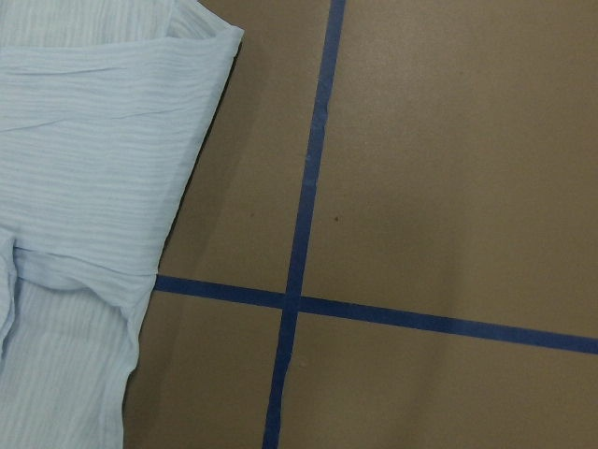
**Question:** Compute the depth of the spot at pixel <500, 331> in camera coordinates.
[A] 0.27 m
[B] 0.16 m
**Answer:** A

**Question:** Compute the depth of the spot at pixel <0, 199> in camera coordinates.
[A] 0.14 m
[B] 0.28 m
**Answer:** B

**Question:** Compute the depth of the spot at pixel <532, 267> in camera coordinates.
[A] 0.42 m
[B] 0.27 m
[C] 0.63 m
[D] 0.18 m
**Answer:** B

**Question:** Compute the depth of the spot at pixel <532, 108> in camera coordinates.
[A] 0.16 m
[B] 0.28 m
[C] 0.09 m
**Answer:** B

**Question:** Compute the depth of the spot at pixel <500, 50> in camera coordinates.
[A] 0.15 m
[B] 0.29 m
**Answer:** B

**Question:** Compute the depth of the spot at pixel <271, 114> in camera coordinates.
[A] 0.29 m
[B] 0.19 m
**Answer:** A

